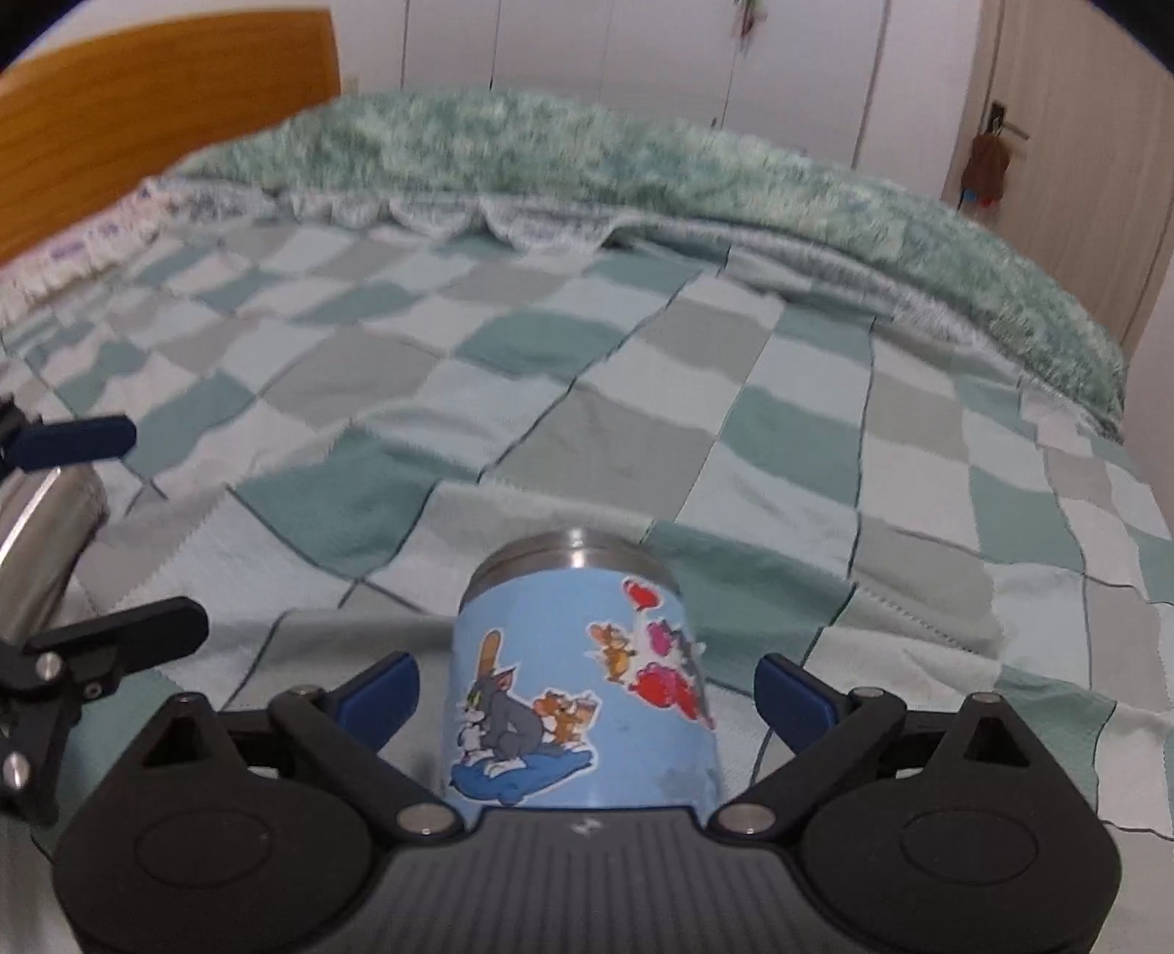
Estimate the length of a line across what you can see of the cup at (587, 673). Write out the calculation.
Real size ≈ 7.1 cm
Edges: (449, 674), (701, 673)
Apparent size = √((701 − 449)² + (674 − 673)²) = 252 px
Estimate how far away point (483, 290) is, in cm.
46.3
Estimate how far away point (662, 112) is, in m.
1.399
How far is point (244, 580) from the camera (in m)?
0.217
